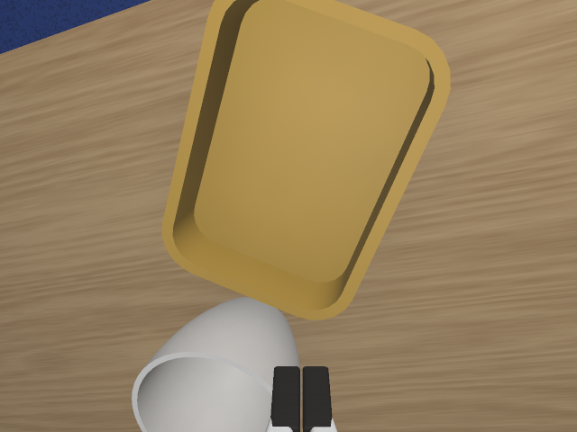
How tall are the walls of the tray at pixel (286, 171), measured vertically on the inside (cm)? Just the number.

3.1

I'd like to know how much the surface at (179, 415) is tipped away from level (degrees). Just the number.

82

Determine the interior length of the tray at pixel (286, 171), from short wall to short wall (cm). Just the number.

14.9

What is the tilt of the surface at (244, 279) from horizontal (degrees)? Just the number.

89

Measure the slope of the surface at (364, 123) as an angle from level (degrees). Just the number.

0

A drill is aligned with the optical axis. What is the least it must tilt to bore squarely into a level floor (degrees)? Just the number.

26

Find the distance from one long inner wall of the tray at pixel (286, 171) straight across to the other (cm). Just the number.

10.2

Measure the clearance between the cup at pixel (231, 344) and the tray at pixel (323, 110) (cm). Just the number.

1.3

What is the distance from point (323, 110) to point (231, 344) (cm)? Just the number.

13.4

